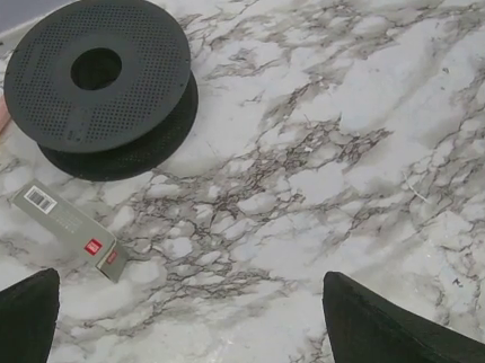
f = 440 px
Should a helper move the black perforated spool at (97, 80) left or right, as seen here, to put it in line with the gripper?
Right
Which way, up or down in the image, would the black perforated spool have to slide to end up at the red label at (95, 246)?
Down
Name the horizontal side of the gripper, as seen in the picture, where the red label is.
Left
